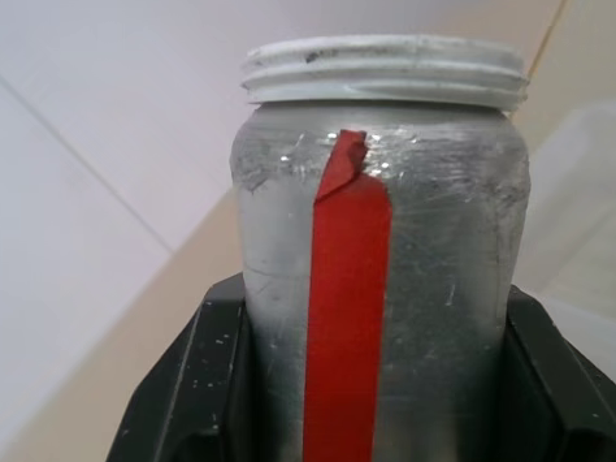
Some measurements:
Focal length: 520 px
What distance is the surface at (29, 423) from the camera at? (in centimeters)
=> 47.2 cm
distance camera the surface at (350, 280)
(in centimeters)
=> 6.1 cm
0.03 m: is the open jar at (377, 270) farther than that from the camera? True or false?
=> true
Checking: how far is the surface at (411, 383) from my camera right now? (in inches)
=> 2.5 in
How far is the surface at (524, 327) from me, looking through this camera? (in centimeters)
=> 6.7 cm
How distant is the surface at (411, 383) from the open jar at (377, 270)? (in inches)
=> 0.6 in
